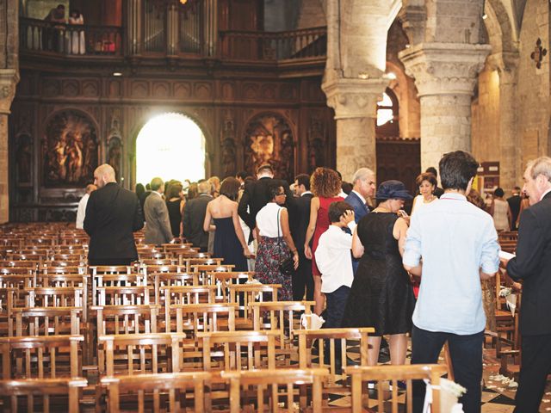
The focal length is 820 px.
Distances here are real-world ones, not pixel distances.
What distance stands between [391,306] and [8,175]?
1739 centimetres

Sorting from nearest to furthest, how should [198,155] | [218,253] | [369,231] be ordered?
[369,231], [218,253], [198,155]

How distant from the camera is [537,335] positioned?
16.5 feet

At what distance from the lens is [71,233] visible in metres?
14.9

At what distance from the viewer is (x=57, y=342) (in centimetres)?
439

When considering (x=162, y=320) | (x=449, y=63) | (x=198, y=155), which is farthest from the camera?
(x=198, y=155)

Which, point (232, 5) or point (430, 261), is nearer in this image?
point (430, 261)

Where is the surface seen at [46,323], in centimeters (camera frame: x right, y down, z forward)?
(-158, 81, 565)

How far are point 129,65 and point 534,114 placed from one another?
1119 centimetres

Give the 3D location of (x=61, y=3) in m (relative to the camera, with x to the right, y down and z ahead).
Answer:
(-7.41, -7.06, 28.36)

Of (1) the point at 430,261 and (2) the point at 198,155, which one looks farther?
(2) the point at 198,155

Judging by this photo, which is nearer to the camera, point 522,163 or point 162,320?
point 162,320

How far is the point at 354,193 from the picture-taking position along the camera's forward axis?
849 cm

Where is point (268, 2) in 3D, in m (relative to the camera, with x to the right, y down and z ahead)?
(-0.25, -6.93, 27.75)

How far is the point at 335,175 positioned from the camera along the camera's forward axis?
9.09 m

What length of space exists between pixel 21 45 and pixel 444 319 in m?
19.6

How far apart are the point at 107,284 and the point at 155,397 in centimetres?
610

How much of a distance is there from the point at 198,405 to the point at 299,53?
20850 millimetres

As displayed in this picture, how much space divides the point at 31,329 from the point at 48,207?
17.6 meters

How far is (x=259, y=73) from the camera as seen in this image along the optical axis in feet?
77.6

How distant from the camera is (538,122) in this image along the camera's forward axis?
21672mm

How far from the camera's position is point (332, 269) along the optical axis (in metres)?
7.91

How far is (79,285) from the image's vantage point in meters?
8.51
